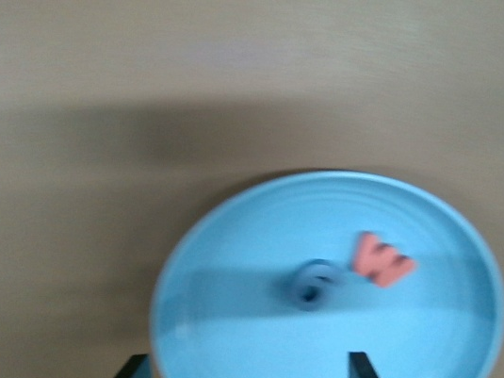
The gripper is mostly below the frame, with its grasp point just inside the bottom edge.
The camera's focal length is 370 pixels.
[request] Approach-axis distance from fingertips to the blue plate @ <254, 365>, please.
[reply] About 6.6cm along the axis.
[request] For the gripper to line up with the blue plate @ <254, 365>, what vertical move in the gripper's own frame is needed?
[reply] Approximately 3.7cm down.
